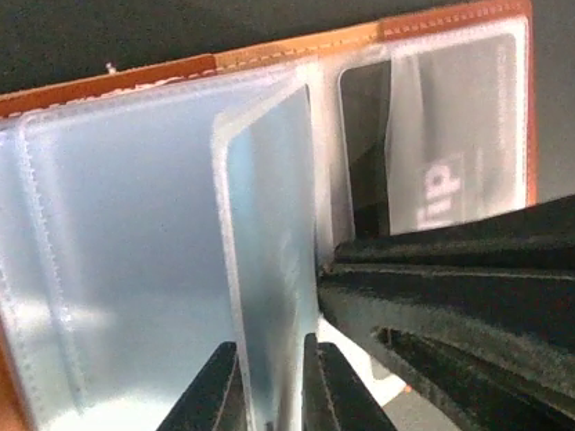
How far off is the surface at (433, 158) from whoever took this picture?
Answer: Roughly 14.0 centimetres.
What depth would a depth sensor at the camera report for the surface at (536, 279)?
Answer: Approximately 9.0 centimetres.
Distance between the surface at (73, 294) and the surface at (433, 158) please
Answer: approx 9.1 centimetres
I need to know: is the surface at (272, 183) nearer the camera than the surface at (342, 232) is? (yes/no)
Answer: yes
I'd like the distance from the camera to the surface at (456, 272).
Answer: The camera is 10.2 centimetres from the surface at (456, 272).
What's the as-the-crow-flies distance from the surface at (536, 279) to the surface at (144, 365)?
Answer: approx 7.5 centimetres
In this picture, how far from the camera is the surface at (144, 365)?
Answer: Its depth is about 11.0 centimetres.
